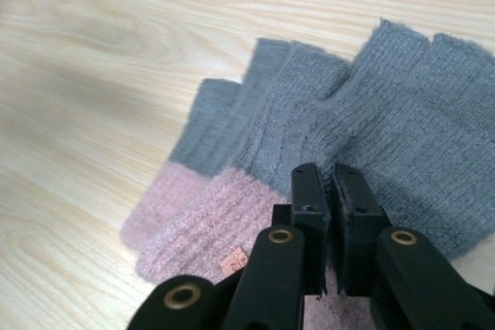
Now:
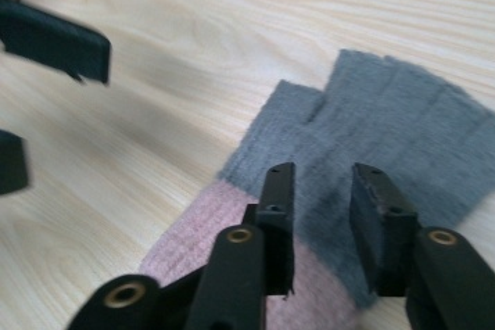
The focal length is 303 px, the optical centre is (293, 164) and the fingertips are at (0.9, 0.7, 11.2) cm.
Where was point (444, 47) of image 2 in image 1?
[340, 33]
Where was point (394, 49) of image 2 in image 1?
[302, 37]
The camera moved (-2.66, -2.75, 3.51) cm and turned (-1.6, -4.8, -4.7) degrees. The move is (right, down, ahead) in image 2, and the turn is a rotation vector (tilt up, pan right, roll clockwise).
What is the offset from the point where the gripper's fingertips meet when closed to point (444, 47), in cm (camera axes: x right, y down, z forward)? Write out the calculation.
Match in image 1: (340, 33)
Lens distortion: small
With the camera's turn undone = (340, 33) rotated by (1.6, 4.8, 4.7) degrees = (378, 26)
Parallax in x = 378 - 444 = -66 px
Pixels from centre = 378 - 293 = 85 px
Depth = (focal length * move right - pixels from centre * move ahead) / parallax = (303 * (-2.66) - 85 * 3.51) / (-66) = (-805.98 - 298.35) / (-66) = -1104.33 / (-66) = 16.7 cm
Right of the camera = (x - centre x) * depth / focal length = (444 - 293) * 16.7 / 303 = 8.3 cm
Down from the camera = (y - centre y) * depth / focal length = (47 - 164) * 16.7 / 303 = -6.4 cm
From the fingertips = (right, down, depth) - fingertips = (8.3, -6.4, 16.7) - (0.9, 0.7, 11.2) = (7.4, -7.1, 5.5) cm
Would the fingertips close on that exact spot? no
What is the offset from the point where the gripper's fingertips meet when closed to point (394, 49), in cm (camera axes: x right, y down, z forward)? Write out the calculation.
Match in image 1: (302, 37)
Lens distortion: small
With the camera's turn undone = (302, 37) rotated by (1.6, 4.8, 4.7) degrees = (339, 28)
Parallax in x = 339 - 394 = -55 px
Pixels from centre = 339 - 293 = 46 px
Depth = (focal length * move right - pixels from centre * move ahead) / parallax = (303 * (-2.66) - 46 * 3.51) / (-55) = (-805.98 - 161.46) / (-55) = -967.44 / (-55) = 17.6 cm
Right of the camera = (x - centre x) * depth / focal length = (394 - 293) * 17.6 / 303 = 5.9 cm
Down from the camera = (y - centre y) * depth / focal length = (49 - 164) * 17.6 / 303 = -6.7 cm
From the fingertips = (right, down, depth) - fingertips = (5.9, -6.7, 17.6) - (0.9, 0.7, 11.2) = (5.0, -7.4, 6.4) cm
Would the fingertips close on that exact spot? no
